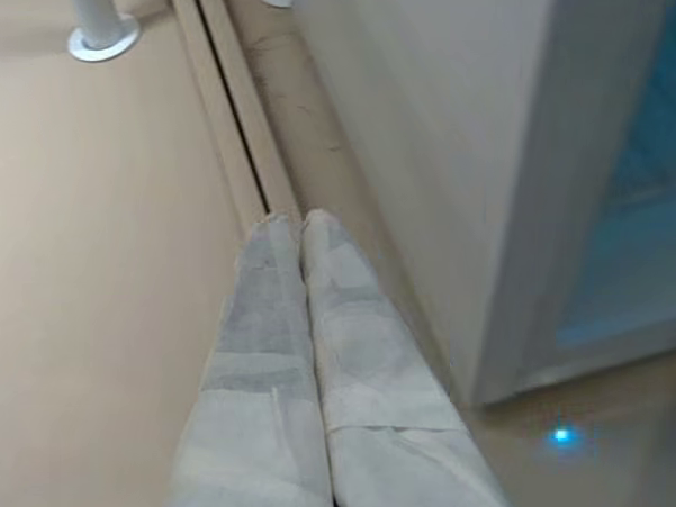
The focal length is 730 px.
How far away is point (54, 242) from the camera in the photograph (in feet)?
1.50

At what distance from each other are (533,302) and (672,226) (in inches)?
4.83

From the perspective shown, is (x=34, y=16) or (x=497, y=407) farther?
(x=34, y=16)

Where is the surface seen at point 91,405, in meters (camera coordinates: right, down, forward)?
(-0.136, 0.084, 0.386)

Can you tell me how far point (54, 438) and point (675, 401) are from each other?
315 millimetres

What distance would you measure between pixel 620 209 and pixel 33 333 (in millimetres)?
327

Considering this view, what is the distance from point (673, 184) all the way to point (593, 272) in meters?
0.07

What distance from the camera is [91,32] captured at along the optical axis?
1.835ft

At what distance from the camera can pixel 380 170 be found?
41.7 centimetres

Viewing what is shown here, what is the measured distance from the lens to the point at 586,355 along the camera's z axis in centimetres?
35.3

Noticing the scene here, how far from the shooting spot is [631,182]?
39.0cm

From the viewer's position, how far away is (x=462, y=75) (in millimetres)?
246

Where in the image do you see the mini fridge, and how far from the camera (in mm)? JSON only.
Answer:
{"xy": [413, 88], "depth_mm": 304}

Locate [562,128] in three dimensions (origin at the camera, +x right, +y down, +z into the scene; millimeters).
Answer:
(61, -34, 214)

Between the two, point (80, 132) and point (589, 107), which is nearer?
point (589, 107)

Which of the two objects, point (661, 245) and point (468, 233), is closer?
point (468, 233)

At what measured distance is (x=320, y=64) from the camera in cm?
51.5

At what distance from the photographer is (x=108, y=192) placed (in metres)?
0.48
